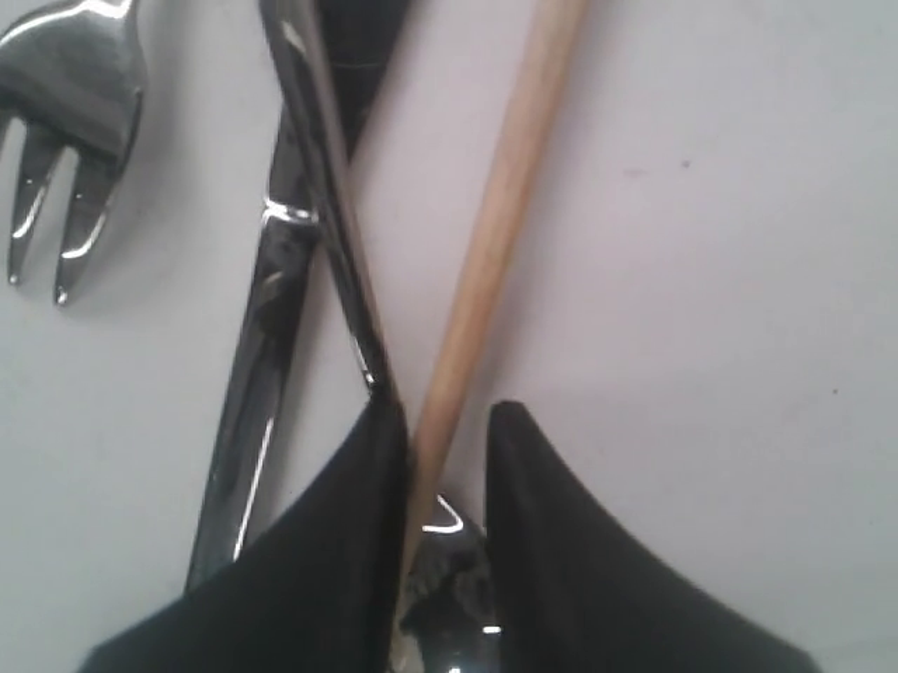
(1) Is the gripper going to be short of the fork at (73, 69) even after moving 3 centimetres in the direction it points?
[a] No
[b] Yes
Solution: [a] No
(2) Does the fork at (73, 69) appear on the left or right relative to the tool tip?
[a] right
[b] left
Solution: [b] left
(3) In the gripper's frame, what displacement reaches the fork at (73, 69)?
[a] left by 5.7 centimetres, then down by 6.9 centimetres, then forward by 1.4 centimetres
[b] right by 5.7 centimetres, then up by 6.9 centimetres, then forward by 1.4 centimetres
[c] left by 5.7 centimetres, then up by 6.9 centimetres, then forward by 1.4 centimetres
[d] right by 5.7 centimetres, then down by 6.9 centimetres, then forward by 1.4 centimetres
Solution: [c] left by 5.7 centimetres, then up by 6.9 centimetres, then forward by 1.4 centimetres
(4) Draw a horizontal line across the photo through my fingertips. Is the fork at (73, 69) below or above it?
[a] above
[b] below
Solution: [a] above
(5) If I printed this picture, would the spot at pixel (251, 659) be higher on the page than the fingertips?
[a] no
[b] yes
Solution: [a] no
